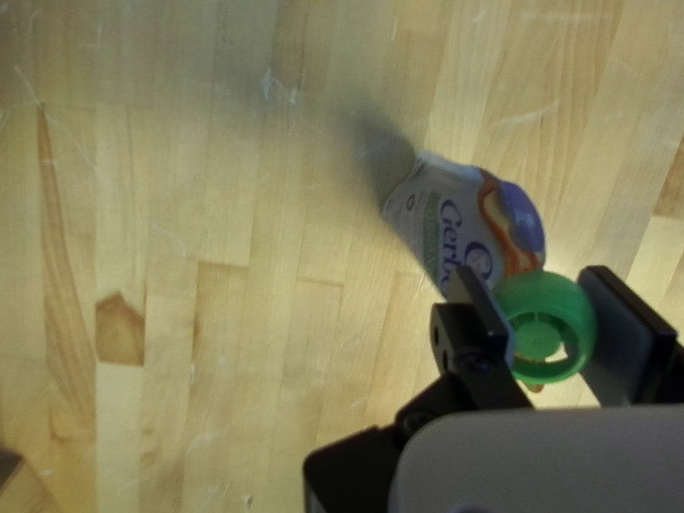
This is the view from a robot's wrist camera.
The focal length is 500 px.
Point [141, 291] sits 28 cm from the camera.
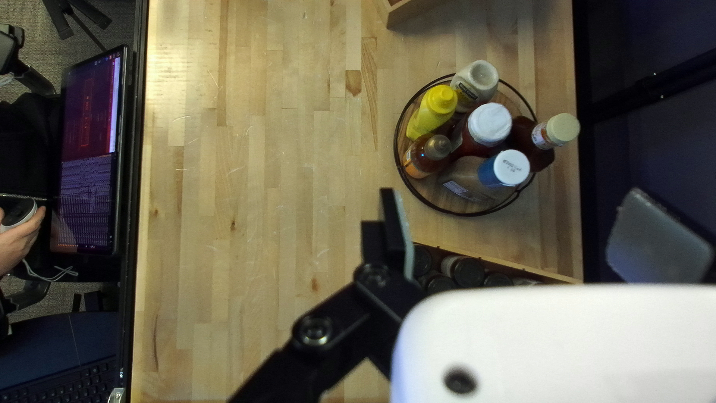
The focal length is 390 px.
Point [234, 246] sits 67 cm from the camera.
